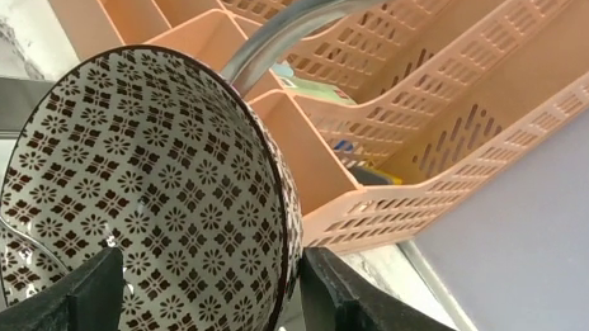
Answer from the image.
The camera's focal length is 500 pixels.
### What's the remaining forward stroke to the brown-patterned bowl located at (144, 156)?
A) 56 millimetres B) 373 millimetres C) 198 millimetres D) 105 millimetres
A

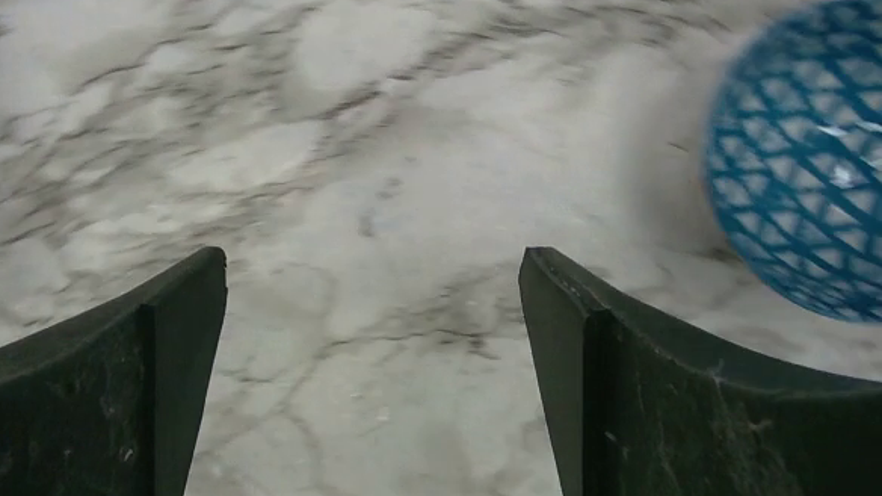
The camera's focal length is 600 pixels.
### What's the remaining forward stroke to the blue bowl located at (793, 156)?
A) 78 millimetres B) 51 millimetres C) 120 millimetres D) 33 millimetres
B

